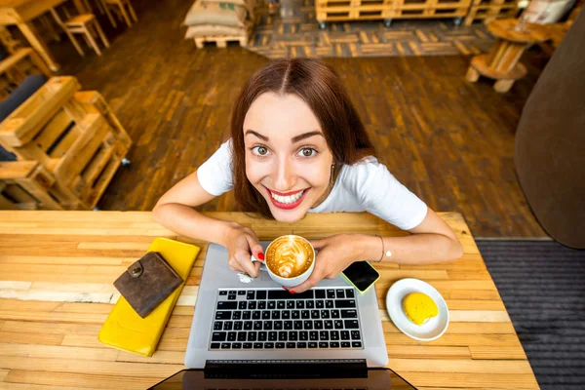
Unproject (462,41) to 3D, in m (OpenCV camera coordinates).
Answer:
(2.40, -2.17, 3.73)

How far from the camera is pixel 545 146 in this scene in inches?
41.5

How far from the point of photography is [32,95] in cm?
170

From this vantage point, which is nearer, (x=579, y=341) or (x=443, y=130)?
(x=579, y=341)

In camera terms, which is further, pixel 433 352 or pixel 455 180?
pixel 455 180

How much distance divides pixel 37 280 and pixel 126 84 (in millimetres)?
3500

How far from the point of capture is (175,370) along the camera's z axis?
650mm

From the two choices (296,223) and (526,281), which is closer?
(296,223)

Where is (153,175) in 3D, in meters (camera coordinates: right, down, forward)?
(-1.24, -0.18, 2.37)

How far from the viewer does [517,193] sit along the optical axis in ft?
6.78

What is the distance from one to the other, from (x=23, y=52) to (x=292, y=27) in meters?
3.40

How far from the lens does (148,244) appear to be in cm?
88

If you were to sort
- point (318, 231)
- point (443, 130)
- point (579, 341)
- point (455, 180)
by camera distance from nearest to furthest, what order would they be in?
1. point (318, 231)
2. point (579, 341)
3. point (455, 180)
4. point (443, 130)

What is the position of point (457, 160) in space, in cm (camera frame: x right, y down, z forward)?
(145, -30, 233)

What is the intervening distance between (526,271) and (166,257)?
2071mm

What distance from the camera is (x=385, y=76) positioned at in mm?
3268

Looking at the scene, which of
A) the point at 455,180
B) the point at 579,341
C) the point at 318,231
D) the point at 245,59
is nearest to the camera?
the point at 318,231

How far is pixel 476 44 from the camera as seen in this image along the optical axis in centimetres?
366

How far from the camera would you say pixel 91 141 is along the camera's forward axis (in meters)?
1.99

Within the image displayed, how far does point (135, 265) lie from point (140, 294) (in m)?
0.09

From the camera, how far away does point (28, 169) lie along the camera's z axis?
4.96 ft

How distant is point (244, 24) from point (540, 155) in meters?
3.93

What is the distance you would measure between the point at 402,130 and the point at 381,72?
1.13 meters
